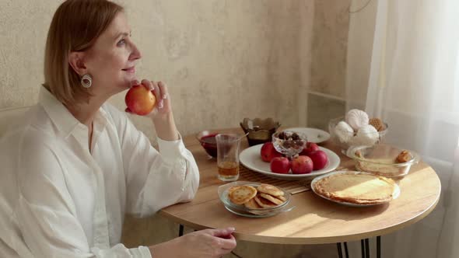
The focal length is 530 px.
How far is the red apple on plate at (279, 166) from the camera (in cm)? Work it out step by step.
Opposite edges: (270, 165), (290, 165)
Actual size ≈ 6.6 cm
Size in pixels = 290 − 270 = 20 px
Distance from the camera = focal length × actual size ÷ size in pixels = 530 × 6.6 ÷ 20 = 174.9 cm
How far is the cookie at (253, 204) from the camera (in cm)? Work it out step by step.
Opposite edges: (253, 197), (260, 208)
Actual size ≈ 3.6 cm
Size in pixels = √((260 − 253)² + (208 − 197)²) = 13 px
Distance from the camera = focal length × actual size ÷ size in pixels = 530 × 3.6 ÷ 13 = 146.8 cm
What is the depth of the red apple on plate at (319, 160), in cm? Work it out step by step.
Opposite edges: (315, 150), (322, 169)
Actual size ≈ 6.6 cm
Size in pixels = √((322 − 315)² + (169 − 150)²) = 20 px
Distance from the camera = focal length × actual size ÷ size in pixels = 530 × 6.6 ÷ 20 = 174.9 cm
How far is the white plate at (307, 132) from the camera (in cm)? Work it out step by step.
Opposite edges: (284, 129), (329, 139)
Actual size ≈ 18.5 cm
Size in pixels = √((329 − 284)² + (139 − 129)²) = 46 px
Distance from the camera = focal length × actual size ÷ size in pixels = 530 × 18.5 ÷ 46 = 213.2 cm
